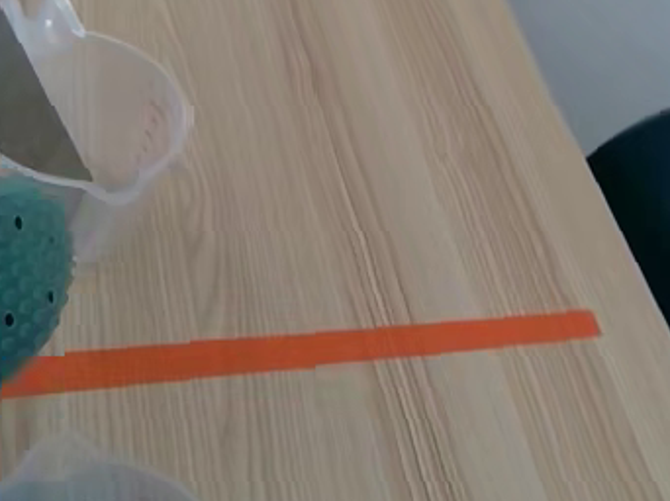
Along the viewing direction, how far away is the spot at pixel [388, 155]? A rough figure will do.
52 centimetres.
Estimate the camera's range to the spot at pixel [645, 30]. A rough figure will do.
92 centimetres.
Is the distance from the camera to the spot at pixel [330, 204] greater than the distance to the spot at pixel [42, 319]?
Yes.
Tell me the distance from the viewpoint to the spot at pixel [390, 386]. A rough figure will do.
43 centimetres.
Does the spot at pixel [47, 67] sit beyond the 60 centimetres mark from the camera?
No.
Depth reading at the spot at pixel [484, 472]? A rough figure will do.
42 centimetres.
